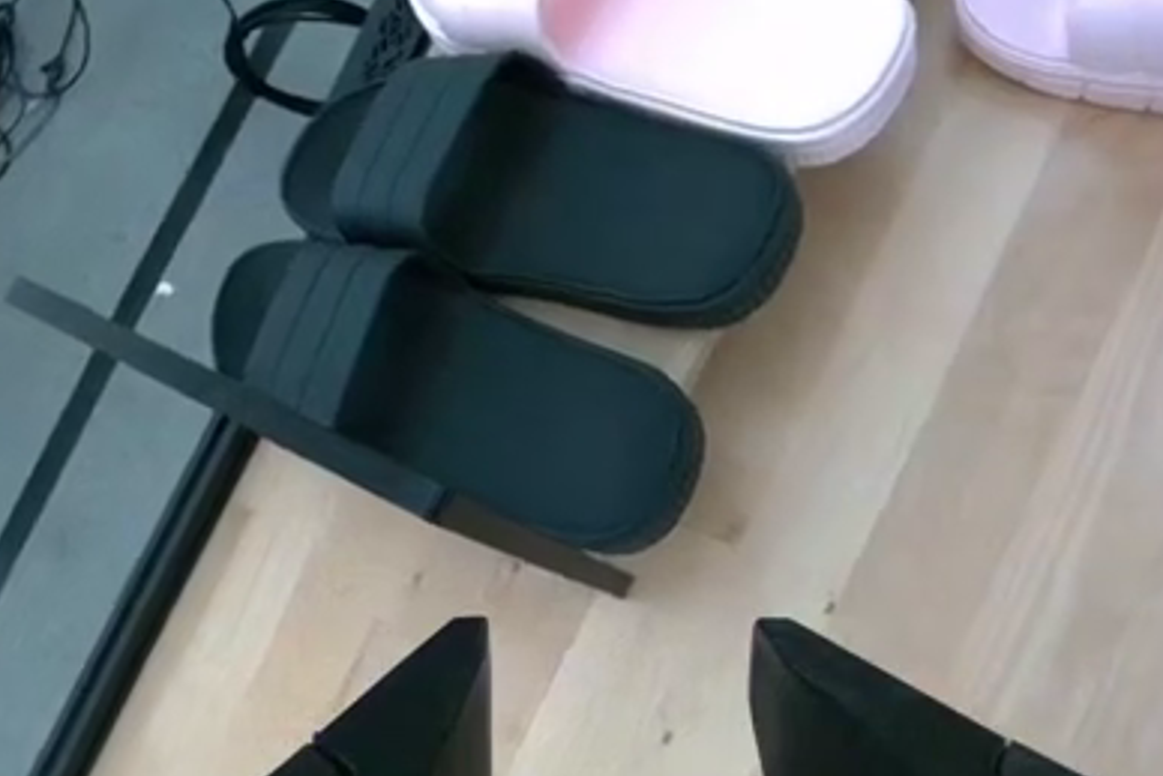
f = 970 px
Q: Camera-to-black slide at (615, 214) range (m)?
A: roughly 0.387 meters
Q: Tell me the width of the black slide at (615, 214) in the real world. [m]
A: roughly 0.085 meters
